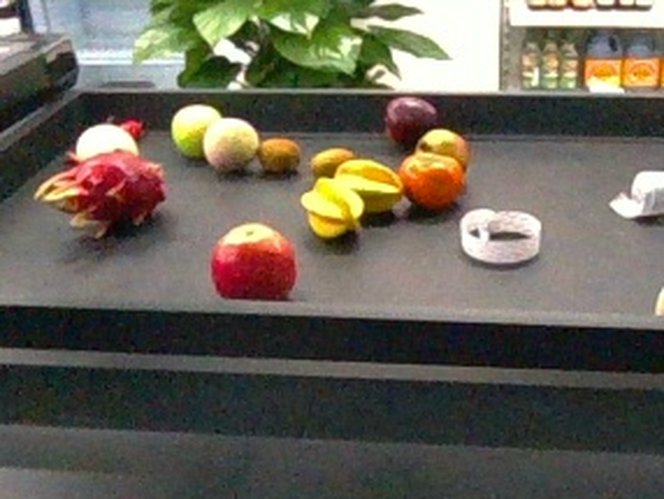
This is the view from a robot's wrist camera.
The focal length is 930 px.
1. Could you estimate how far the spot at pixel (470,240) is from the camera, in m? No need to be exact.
1.11 m
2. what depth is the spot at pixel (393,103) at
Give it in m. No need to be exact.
1.47 m
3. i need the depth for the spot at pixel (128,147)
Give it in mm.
1391 mm
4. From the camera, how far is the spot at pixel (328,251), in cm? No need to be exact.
116 cm
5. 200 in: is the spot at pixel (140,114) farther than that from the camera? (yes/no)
No
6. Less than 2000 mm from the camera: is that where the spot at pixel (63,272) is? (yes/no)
Yes
